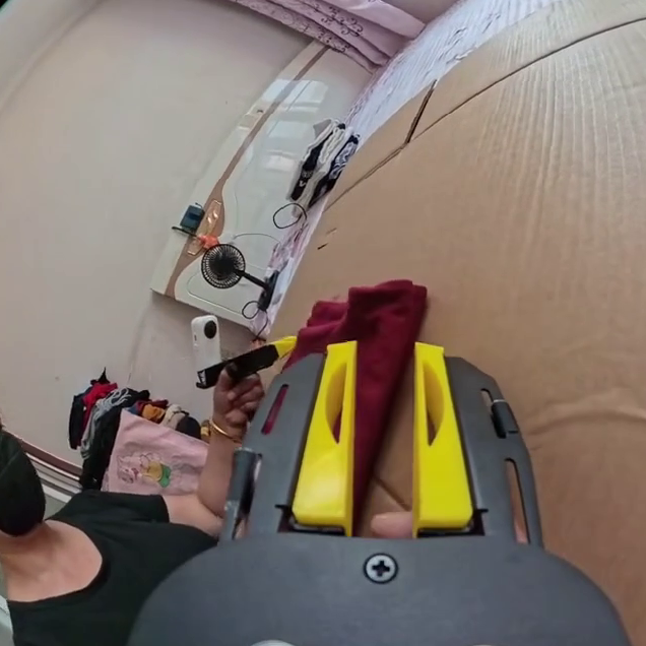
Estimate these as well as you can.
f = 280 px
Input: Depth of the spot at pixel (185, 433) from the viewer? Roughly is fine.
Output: Approximately 157 centimetres.
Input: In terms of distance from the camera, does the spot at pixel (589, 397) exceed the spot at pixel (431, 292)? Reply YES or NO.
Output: NO
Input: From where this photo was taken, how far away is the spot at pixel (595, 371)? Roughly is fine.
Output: The camera is 11 centimetres from the spot at pixel (595, 371).
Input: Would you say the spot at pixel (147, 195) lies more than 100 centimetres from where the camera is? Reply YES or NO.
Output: YES
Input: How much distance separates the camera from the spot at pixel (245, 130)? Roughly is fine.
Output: Depth: 188 centimetres.
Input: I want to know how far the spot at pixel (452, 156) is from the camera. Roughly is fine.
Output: 38 centimetres, roughly.
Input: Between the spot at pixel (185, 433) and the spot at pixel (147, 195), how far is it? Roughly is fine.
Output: roughly 164 centimetres
